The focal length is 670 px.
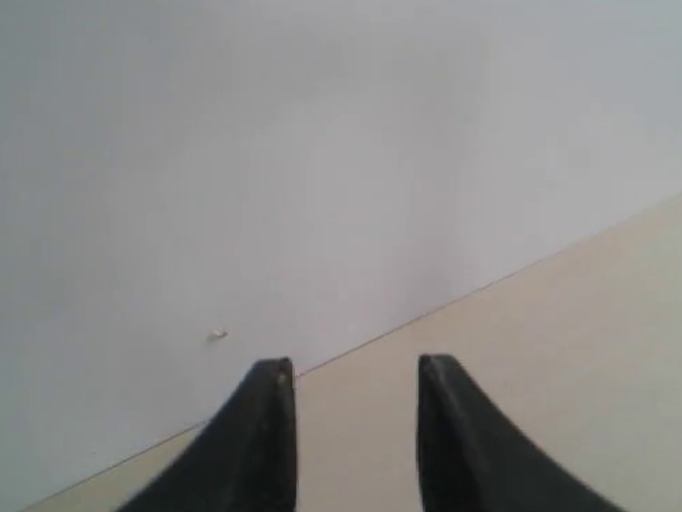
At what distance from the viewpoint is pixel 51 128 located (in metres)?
0.52

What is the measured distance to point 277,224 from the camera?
680 millimetres

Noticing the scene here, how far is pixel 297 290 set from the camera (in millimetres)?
750

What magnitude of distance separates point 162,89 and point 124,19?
6.3 centimetres

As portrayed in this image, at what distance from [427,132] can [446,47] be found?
0.299ft

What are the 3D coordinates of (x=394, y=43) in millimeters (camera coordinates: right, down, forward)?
(49, -196, 616)

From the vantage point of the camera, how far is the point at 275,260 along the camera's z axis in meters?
0.71

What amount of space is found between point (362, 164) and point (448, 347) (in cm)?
28.6

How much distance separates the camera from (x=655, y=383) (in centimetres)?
77.3

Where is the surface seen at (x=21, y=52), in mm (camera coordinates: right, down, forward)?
(-226, -144, 479)

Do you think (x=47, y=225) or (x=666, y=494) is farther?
(x=666, y=494)

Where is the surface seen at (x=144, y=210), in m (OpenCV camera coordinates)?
(-0.174, -0.040, 0.601)

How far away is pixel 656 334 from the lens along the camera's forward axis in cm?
82.5

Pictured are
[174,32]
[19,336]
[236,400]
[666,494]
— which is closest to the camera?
[236,400]

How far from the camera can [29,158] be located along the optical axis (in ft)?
1.73

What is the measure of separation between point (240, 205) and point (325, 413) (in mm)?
289

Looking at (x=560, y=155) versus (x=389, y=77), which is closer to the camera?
(x=389, y=77)

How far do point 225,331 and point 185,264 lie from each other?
11.1 cm

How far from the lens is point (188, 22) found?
52.0cm

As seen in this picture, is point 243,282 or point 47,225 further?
point 243,282

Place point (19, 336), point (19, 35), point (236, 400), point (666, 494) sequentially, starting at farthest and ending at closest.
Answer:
point (666, 494)
point (19, 336)
point (19, 35)
point (236, 400)

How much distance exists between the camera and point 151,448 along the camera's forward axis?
0.79 m

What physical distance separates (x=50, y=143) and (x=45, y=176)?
2.9 centimetres
